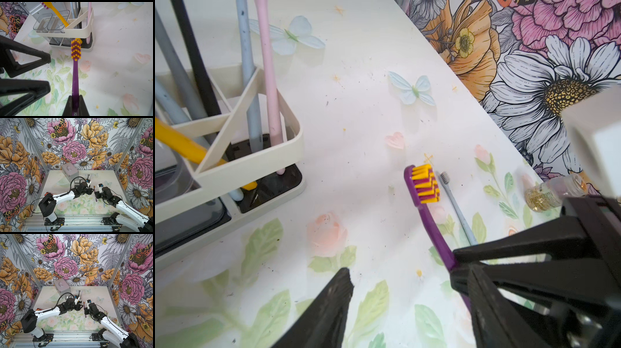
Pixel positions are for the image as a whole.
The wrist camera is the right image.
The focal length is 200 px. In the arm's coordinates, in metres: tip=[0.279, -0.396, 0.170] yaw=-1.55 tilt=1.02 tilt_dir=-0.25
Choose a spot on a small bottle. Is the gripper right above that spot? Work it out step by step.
Small bottle: at (543, 195)
Going straight down, the gripper lands at: (353, 280)
Offset right in the image ~ 0.350 m
Offset up in the image ~ 0.141 m
Image right, in the arm's axes = (cos(yaw), sin(yaw)) = (cos(-1.55), sin(-1.55)) = (0.021, -1.000)
Image up, in the arm's axes = (-sin(yaw), cos(yaw)) = (1.000, 0.021)
Move = offset right * image right + offset up * image up = 0.350 * (0.021, -1.000) + 0.141 * (1.000, 0.021) = (0.148, -0.347) m
New position = tip + move = (0.279, -0.396) + (0.148, -0.347) = (0.427, -0.743) m
Distance to move = sqrt(0.148**2 + (-0.347)**2) = 0.377 m
Lined up (within 0.02 m)? 0.377 >= 0.02, so no
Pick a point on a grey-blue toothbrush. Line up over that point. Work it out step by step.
Grey-blue toothbrush: at (458, 207)
Going straight down, the gripper lands at: (353, 280)
Offset right in the image ~ 0.162 m
Offset up in the image ~ 0.103 m
Image right, in the arm's axes = (cos(yaw), sin(yaw)) = (cos(-1.55), sin(-1.55)) = (0.021, -1.000)
Image up, in the arm's axes = (-sin(yaw), cos(yaw)) = (1.000, 0.021)
Move = offset right * image right + offset up * image up = 0.162 * (0.021, -1.000) + 0.103 * (1.000, 0.021) = (0.106, -0.160) m
New position = tip + move = (0.279, -0.396) + (0.106, -0.160) = (0.385, -0.556) m
Distance to move = sqrt(0.106**2 + (-0.160)**2) = 0.192 m
Lined up before the move (within 0.02 m)? 0.192 >= 0.02, so no
